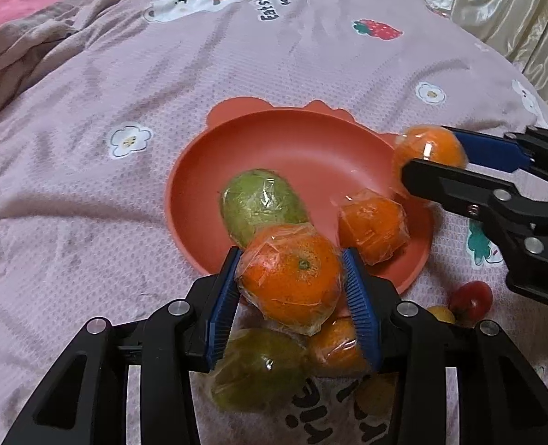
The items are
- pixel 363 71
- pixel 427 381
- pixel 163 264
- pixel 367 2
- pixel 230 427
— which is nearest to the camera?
pixel 427 381

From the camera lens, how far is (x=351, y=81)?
224 millimetres

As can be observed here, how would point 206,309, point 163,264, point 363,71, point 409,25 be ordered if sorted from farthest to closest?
1. point 409,25
2. point 363,71
3. point 163,264
4. point 206,309

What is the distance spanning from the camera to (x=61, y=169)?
0.156 meters

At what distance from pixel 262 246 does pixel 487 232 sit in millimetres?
87

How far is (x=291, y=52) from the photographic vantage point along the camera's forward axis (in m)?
0.239

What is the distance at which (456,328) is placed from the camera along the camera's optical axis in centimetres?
7.0

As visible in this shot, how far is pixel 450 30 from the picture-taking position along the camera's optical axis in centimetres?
32.9

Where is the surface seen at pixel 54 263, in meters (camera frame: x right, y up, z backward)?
(-0.143, -0.032, -0.143)

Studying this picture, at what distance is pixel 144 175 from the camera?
167mm

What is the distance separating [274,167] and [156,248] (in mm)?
89

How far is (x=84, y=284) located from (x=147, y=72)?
0.593 ft

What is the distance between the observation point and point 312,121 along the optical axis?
186 millimetres

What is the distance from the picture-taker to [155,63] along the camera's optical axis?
0.214 metres

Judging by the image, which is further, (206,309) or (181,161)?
(181,161)

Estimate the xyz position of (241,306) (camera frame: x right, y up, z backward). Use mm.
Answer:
(-17, -44, -144)

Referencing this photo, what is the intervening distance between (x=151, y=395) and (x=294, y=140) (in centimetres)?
17.1

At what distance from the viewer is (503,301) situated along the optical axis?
0.472 ft

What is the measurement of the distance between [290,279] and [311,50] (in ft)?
0.790

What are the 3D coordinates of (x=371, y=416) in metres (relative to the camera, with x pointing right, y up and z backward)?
(0.051, -0.111, -0.126)

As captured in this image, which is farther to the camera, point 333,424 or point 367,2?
point 367,2

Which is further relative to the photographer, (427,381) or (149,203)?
(149,203)

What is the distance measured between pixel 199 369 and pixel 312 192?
128 millimetres
